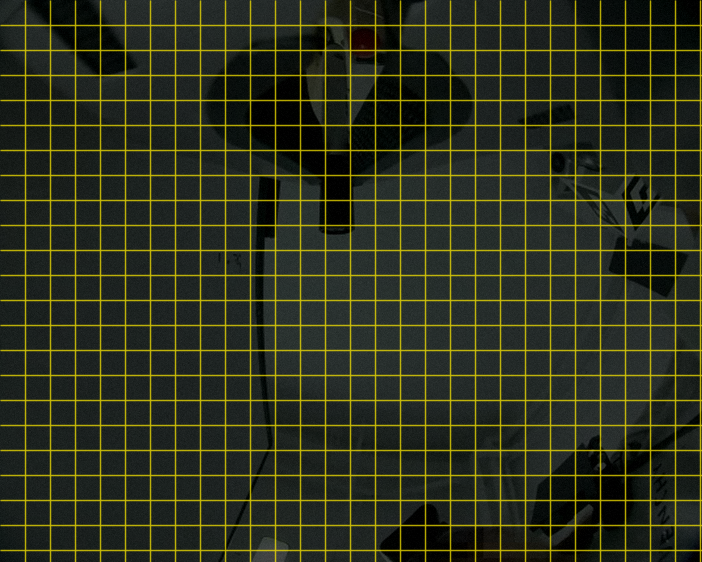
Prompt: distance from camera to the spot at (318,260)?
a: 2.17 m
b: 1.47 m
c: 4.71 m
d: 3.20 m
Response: b

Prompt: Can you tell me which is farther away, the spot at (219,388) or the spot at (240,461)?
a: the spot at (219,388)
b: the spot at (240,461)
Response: b

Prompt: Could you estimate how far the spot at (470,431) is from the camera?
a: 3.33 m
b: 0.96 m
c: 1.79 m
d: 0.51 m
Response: c

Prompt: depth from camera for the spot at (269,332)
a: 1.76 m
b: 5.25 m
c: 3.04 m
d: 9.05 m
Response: a

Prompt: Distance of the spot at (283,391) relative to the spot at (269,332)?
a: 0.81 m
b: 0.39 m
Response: a

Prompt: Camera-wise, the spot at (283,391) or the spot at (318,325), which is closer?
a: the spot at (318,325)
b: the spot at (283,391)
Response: a

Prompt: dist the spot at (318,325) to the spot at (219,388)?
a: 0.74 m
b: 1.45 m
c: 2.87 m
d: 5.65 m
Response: b

